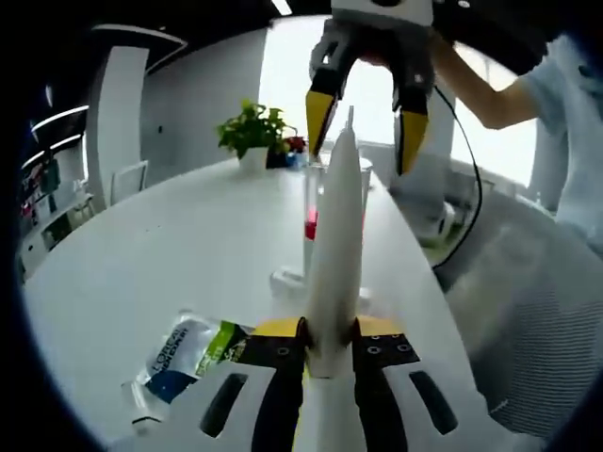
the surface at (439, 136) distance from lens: 6.0 ft.
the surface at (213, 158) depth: 7.0 ft.
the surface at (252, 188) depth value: 2.1 ft.
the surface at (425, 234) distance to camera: 4.1 ft.
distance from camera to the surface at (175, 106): 5.7 ft.
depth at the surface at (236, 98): 6.0 ft.
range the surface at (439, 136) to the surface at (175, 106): 11.1 ft.
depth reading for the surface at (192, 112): 6.0 ft.
